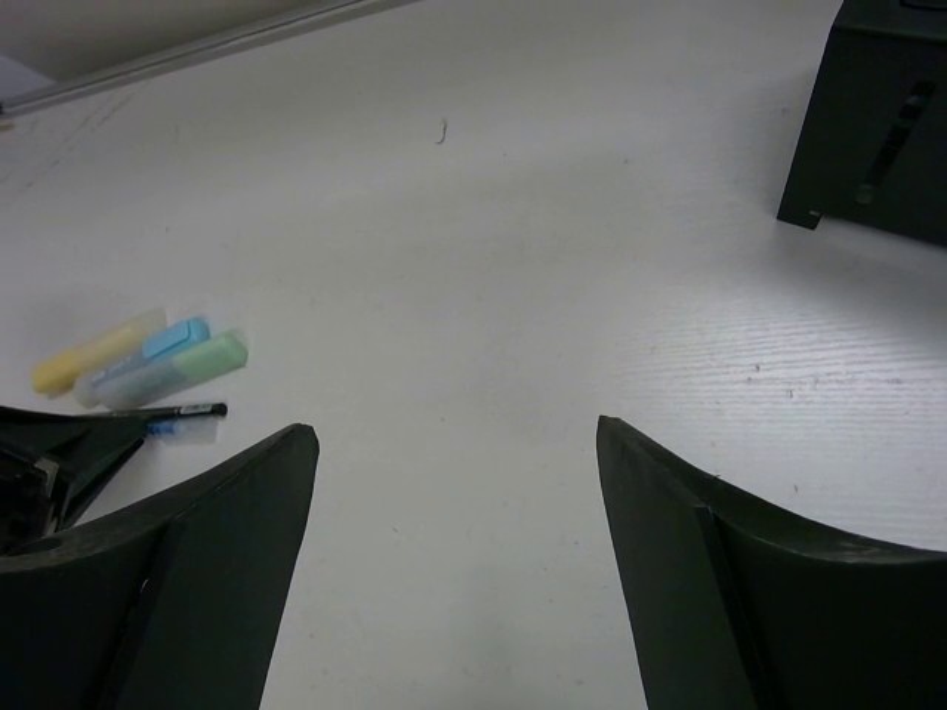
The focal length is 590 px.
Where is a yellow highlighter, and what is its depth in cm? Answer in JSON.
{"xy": [54, 376], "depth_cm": 42.9}
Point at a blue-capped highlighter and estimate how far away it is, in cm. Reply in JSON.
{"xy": [193, 332], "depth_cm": 39.8}
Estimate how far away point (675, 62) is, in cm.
34.3
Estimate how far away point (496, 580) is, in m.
0.302
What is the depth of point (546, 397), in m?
0.318
